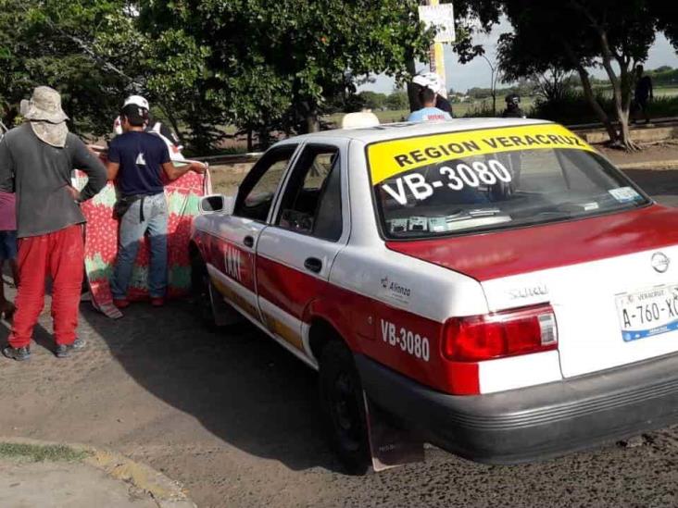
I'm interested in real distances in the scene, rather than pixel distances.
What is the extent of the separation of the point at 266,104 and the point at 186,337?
8682mm

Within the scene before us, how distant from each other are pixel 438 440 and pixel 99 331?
441cm

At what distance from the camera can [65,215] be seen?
5.54 metres

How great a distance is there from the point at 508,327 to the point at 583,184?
55.6 inches

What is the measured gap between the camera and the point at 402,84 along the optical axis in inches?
596

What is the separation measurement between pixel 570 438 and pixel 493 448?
1.00 ft

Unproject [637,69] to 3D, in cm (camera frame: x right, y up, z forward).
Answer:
(776, 479, 1934)

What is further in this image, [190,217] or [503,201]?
[190,217]

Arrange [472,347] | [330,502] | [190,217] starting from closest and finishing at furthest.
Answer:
[472,347] → [330,502] → [190,217]

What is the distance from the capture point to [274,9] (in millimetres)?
13250

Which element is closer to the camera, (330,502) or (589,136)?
(330,502)

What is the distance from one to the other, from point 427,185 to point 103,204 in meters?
4.24

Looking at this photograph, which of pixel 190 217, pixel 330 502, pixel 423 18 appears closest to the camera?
pixel 330 502

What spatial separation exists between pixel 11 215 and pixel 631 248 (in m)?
5.39

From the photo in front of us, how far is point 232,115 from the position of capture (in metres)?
15.0

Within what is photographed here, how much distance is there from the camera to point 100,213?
700 centimetres

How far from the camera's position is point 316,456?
4031 millimetres

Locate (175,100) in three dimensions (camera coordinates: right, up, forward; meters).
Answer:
(-3.53, 3.32, 16.09)

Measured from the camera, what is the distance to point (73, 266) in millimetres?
5660

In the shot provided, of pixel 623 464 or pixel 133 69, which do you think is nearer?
pixel 623 464

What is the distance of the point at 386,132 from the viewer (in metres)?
4.02

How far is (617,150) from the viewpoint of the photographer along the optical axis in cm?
1939

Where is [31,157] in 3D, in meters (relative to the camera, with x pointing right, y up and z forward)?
(-2.23, 0.70, 5.40)
